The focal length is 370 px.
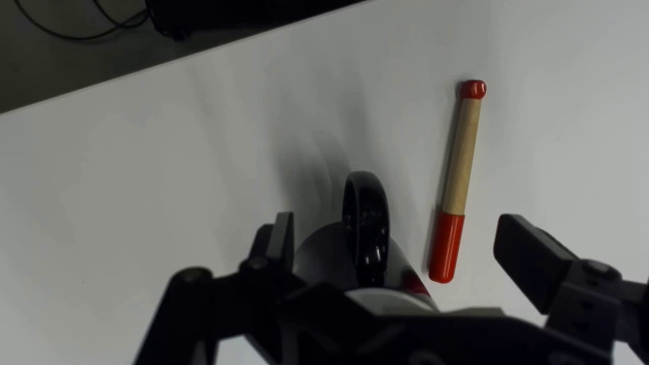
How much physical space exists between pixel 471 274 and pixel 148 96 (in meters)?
0.267

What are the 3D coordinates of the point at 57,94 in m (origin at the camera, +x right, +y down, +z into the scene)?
(-0.778, -0.259, 1.085)

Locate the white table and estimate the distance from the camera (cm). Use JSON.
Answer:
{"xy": [127, 203], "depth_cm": 27.1}

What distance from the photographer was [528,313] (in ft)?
0.935

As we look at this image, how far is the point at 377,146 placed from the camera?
26.5 cm

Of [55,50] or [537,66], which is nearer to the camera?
[537,66]

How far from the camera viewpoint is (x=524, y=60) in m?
0.255

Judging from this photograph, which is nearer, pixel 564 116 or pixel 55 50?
pixel 564 116

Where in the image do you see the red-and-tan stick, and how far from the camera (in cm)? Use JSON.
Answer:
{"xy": [461, 168], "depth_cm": 25.3}

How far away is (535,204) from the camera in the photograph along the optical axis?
0.271 meters

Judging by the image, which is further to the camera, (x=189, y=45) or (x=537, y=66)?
(x=189, y=45)

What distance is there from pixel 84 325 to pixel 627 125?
0.427m

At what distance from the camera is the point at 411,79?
25.7 cm

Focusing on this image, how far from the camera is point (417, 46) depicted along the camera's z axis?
25.4 cm

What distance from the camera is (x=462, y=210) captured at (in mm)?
257

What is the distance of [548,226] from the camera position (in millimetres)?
274

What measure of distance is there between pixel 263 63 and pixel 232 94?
3.1cm

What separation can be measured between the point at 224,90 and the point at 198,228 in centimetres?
10.2

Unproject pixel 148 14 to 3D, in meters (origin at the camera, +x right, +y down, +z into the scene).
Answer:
(-0.490, -0.469, 1.036)
